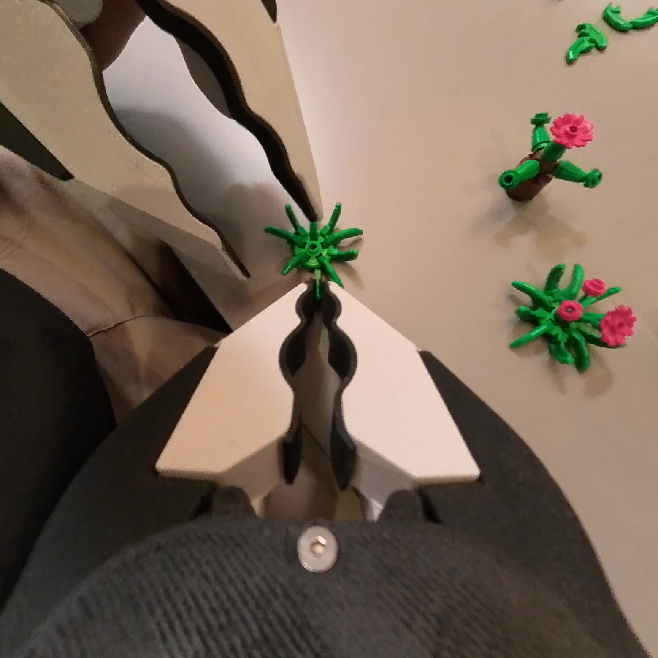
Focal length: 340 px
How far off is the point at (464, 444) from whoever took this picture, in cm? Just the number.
7.1
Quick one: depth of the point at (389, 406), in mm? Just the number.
79
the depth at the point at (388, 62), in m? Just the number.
0.179
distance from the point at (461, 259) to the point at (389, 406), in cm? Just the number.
10.5
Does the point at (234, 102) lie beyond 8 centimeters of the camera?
yes
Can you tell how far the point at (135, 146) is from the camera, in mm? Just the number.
95
